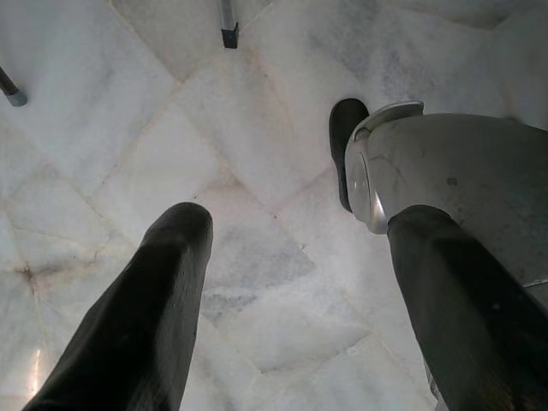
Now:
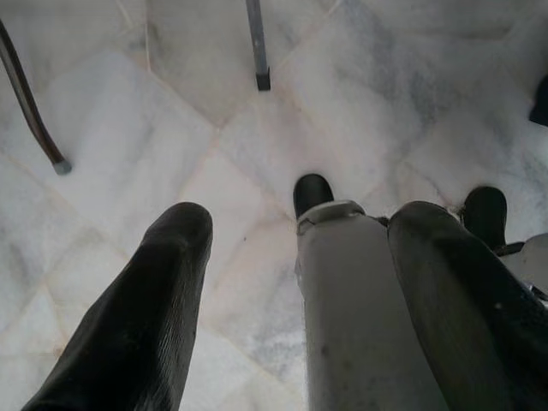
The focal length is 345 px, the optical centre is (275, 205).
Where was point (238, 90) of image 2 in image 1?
[203, 43]
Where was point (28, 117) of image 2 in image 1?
out of view
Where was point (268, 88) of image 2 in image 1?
[234, 46]
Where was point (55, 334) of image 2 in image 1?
[14, 255]
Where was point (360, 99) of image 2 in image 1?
[330, 73]
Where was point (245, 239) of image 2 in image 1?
[196, 197]
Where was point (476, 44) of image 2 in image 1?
[464, 31]
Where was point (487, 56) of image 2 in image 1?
[472, 47]
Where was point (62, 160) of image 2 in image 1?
[16, 92]
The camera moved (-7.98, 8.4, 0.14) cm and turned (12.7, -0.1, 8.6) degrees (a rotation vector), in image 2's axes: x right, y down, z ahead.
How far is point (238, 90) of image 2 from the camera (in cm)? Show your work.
Match in image 1: (203, 43)
Lens distortion: small
Corrected for the turn = (203, 43) rotated by (-12.7, 0.1, -8.6) degrees = (192, 140)
Disparity in y = 140 - 90 = 50 px
Pixels from centre = 140 - 205 = -65 px
Depth = (focal length × move down - pixels from centre × move ahead) / disparity = (345 × 8.4 - (-65) × 0.14) / 50 = (2898 - (-9.1)) / 50 = 2907.1 / 50 = 58.1 cm
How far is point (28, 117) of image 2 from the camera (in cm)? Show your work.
Match in image 1: out of view, so can't triangulate
Estimated depth ≈ 51.9 cm
